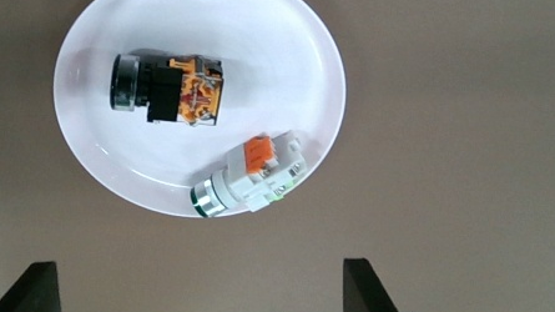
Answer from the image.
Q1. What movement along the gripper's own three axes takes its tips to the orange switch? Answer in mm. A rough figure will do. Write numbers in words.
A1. Left twenty-seven millimetres; up forty-seven millimetres; forward one hundred thirty-two millimetres

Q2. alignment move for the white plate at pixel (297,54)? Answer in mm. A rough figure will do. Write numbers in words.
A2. Right fifty-four millimetres; up sixty-seven millimetres

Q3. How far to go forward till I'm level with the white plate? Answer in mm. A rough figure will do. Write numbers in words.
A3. One hundred fifty-six millimetres

